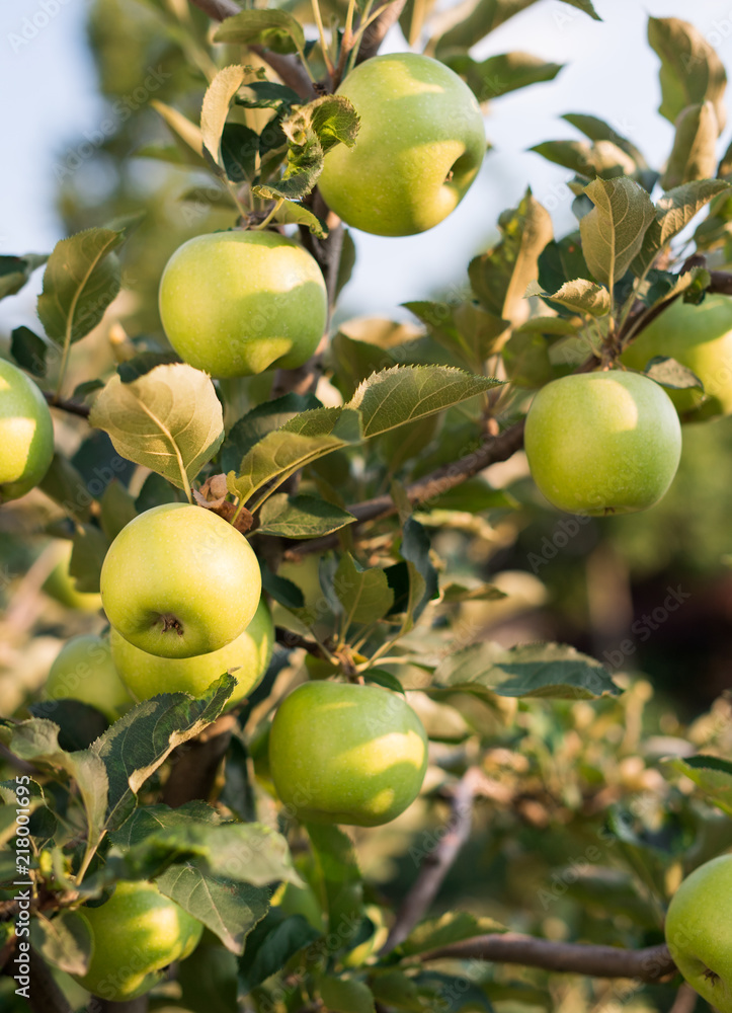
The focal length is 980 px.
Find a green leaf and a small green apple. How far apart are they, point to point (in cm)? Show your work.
Green leaf: pixel (524, 673), depth ≈ 41.1 cm
Small green apple: pixel (405, 146), depth ≈ 37.6 cm
Offset in the image plane ≈ 21.4 cm
Depth offset = 41.1 − 37.6 = 3.5 cm
Total distance = √(offset in the image plane² + depth offset²) = √(21.4² + 3.5²) = 21.7 cm
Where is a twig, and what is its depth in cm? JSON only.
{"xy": [562, 956], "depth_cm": 45.2}
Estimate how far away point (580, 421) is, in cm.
39.5
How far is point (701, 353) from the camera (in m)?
0.450
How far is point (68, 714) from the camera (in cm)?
42.1
